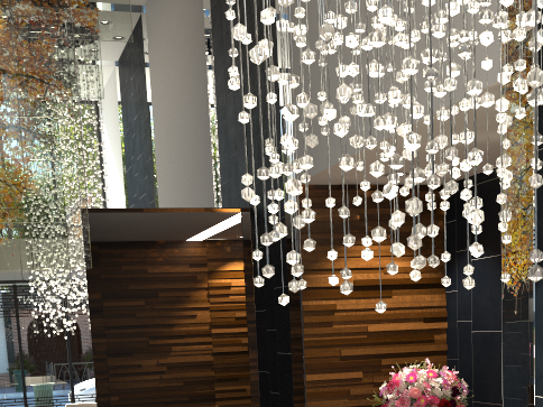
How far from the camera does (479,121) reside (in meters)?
5.94

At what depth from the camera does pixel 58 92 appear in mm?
8059

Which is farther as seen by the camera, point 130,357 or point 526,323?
point 130,357

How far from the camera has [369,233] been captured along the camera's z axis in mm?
8168

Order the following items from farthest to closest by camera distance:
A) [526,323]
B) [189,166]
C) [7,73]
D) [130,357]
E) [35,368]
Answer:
[130,357], [189,166], [35,368], [7,73], [526,323]

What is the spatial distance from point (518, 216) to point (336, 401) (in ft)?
11.5

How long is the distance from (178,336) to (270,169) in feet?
29.6

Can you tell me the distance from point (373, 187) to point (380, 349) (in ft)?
4.24

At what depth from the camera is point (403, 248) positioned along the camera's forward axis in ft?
10.0

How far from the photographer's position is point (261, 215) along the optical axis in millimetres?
8960

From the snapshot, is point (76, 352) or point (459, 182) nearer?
point (459, 182)

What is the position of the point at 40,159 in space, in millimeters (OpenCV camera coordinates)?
(-1766, -305, 7948)

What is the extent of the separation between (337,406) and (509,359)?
3.30m

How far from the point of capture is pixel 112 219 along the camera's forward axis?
32.0 feet

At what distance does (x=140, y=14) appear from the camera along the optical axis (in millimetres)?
9289

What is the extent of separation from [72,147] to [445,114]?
5.11 meters

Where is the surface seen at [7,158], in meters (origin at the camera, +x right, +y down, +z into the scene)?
(-2.00, -0.31, 7.88)

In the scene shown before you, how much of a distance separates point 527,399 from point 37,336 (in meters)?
5.23

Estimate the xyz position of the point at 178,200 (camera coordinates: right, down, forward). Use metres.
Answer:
(-0.83, -0.02, 9.16)

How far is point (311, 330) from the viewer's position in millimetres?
7901

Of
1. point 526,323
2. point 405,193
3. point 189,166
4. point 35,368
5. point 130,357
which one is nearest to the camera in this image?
point 405,193

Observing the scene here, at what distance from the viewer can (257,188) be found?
9.08 m

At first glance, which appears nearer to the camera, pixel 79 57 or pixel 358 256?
pixel 358 256
